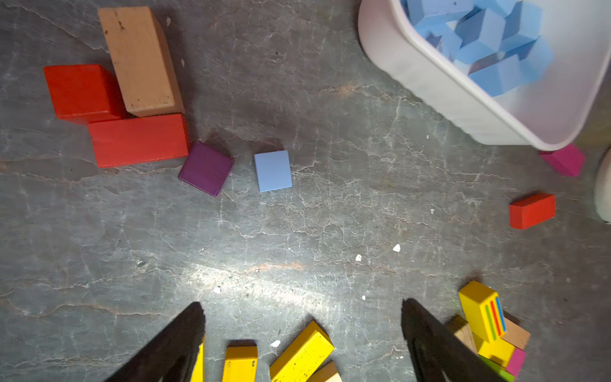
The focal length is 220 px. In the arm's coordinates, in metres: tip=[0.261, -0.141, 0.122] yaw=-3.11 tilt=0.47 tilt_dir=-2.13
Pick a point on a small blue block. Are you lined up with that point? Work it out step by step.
Small blue block: pixel (272, 165)
Spot straight below the gripper: (270, 237)
Offset right in the picture ≈ 0.001 m
Offset up in the picture ≈ 0.063 m
Picture right, in the arm's axes = (cos(yaw), sin(yaw)) = (cos(-3.11), sin(-3.11)) = (-1.000, -0.032)
Picture up, in the arm's axes = (-sin(yaw), cos(yaw)) = (0.032, -1.000)
Move = offset right × picture right + offset up × picture up = 0.001 × (-1.000, -0.032) + 0.063 × (0.032, -1.000) = (0.001, -0.063) m
Target = tip + move = (0.261, -0.141) + (0.001, -0.063) = (0.262, -0.204) m
Distance to move = √(0.001² + (-0.063)²) = 0.063 m
Lined up (within 0.02 m)? 0.063 ≥ 0.02, so no
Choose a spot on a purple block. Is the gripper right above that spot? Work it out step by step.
Purple block: pixel (207, 167)
Spot straight below the gripper: (270, 237)
Offset right in the picture ≈ -0.049 m
Offset up in the picture ≈ 0.061 m
Picture right, in the arm's axes = (cos(yaw), sin(yaw)) = (cos(-3.11), sin(-3.11)) = (-1.000, -0.032)
Picture up, in the arm's axes = (-sin(yaw), cos(yaw)) = (0.032, -1.000)
Move = offset right × picture right + offset up × picture up = -0.049 × (-1.000, -0.032) + 0.061 × (0.032, -1.000) = (0.051, -0.059) m
Target = tip + move = (0.261, -0.141) + (0.051, -0.059) = (0.312, -0.200) m
Distance to move = √(0.051² + (-0.059)²) = 0.078 m
Lined up (within 0.02 m)? 0.078 ≥ 0.02, so no
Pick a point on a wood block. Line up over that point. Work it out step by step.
Wood block: pixel (132, 141)
Spot straight below the gripper: (270, 237)
Offset right in the picture ≈ -0.100 m
Offset up in the picture ≈ 0.078 m
Picture right, in the arm's axes = (cos(yaw), sin(yaw)) = (cos(-3.11), sin(-3.11)) = (-1.000, -0.032)
Picture up, in the arm's axes = (-sin(yaw), cos(yaw)) = (0.032, -1.000)
Move = offset right × picture right + offset up × picture up = -0.100 × (-1.000, -0.032) + 0.078 × (0.032, -1.000) = (0.102, -0.075) m
Target = tip + move = (0.261, -0.141) + (0.102, -0.075) = (0.363, -0.216) m
Distance to move = √(0.102² + (-0.075)²) = 0.127 m
Already lined up (within 0.02 m)? 0.127 ≥ 0.02, so no
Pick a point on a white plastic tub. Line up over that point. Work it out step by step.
White plastic tub: pixel (537, 116)
Spot straight below the gripper: (270, 237)
Offset right in the picture ≈ 0.290 m
Offset up in the picture ≈ 0.114 m
Picture right, in the arm's axes = (cos(yaw), sin(yaw)) = (cos(-3.11), sin(-3.11)) = (-1.000, -0.032)
Picture up, in the arm's axes = (-sin(yaw), cos(yaw)) = (0.032, -1.000)
Move = offset right × picture right + offset up × picture up = 0.290 × (-1.000, -0.032) + 0.114 × (0.032, -1.000) = (-0.286, -0.123) m
Target = tip + move = (0.261, -0.141) + (-0.286, -0.123) = (-0.025, -0.264) m
Distance to move = √((-0.286)² + (-0.123)²) = 0.311 m
Already lined up (within 0.02 m)? 0.311 ≥ 0.02, so no
